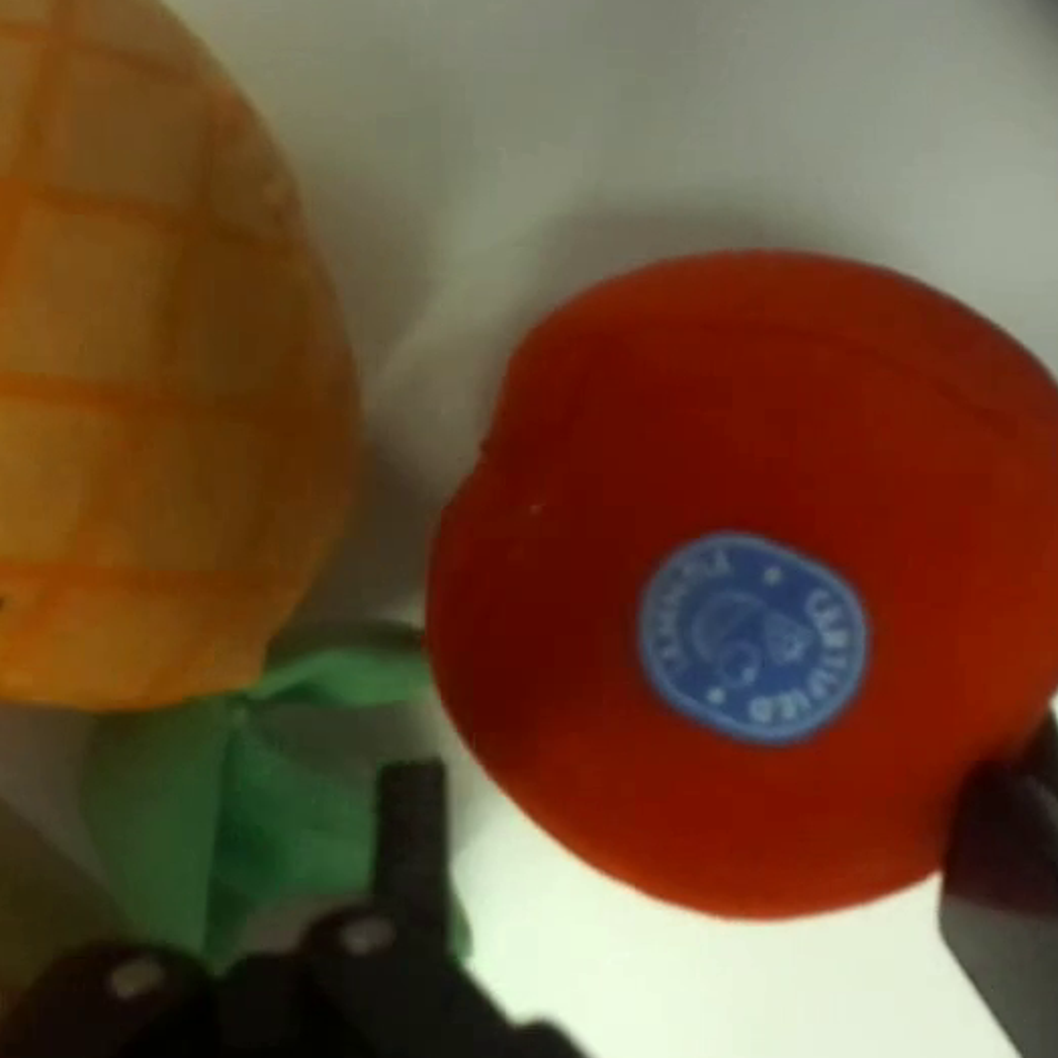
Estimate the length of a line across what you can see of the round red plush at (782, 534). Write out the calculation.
Real span ≈ 7.5 cm
Edge pixels: (612, 875), (910, 280)
Apparent span = √((910 − 612)² + (875 − 280)²) = 665 px
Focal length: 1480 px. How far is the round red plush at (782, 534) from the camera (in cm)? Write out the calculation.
Distance from the camera = focal length × real span / apparent span = 1480 × 7.5 / 665 = 16.7 cm
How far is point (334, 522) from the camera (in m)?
0.19
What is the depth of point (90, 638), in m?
0.16
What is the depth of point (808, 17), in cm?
19.9
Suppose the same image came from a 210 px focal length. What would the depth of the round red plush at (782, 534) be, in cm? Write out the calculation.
Distance from the camera = focal length × real span / apparent span = 210 × 7.5 / 665 = 2.4 cm
